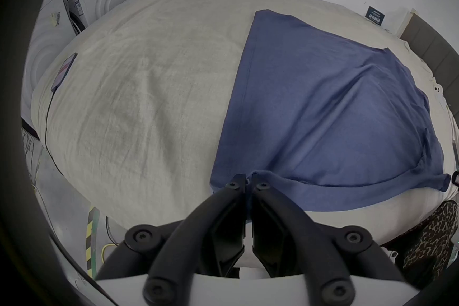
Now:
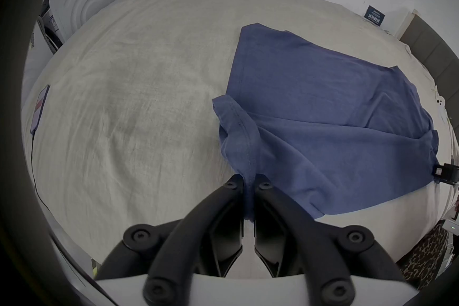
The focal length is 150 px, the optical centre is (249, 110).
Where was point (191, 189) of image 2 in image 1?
[216, 97]
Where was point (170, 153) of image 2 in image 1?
[202, 76]
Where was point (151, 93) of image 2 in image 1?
[187, 45]
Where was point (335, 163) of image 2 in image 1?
[329, 95]
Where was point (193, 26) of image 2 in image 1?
[217, 10]
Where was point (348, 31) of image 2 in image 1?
[345, 23]
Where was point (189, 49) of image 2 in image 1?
[216, 22]
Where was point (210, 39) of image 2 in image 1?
[232, 18]
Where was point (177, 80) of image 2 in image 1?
[208, 38]
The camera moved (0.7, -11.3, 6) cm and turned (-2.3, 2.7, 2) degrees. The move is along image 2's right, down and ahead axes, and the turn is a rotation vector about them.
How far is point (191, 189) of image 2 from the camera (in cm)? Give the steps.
Match in image 1: (216, 97)
Lens distortion: too large to triangulate
Depth by eye ≈ 14.6 cm
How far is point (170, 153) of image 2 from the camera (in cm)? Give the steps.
Match in image 1: (202, 76)
Lens distortion: too large to triangulate
Depth by eye ≈ 16.2 cm
